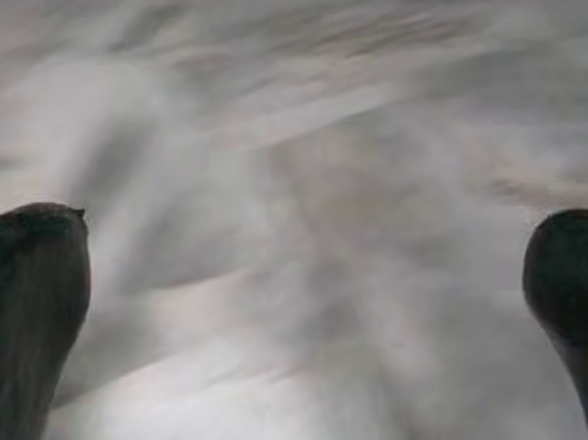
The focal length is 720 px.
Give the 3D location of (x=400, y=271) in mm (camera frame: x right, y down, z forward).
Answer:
(151, 74, 1033)

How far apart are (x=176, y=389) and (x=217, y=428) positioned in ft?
0.256

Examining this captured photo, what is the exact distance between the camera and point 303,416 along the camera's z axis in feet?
2.950

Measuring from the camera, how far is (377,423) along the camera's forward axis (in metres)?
0.891

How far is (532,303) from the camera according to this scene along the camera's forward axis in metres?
0.108

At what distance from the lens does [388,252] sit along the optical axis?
1.058 metres

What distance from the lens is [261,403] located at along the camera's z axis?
91.2cm

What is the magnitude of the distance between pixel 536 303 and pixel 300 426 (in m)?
0.823

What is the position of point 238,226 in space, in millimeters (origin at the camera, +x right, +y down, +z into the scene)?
(-87, 10, 1117)

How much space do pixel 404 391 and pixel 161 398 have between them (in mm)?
310

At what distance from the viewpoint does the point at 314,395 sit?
916 millimetres

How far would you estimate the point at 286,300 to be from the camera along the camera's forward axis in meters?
1.013

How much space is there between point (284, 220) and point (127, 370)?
0.330m

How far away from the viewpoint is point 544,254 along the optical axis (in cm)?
10.2

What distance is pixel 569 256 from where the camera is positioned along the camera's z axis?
95 mm

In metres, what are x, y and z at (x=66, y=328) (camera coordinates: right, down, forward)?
(-0.030, 0.014, 0.094)
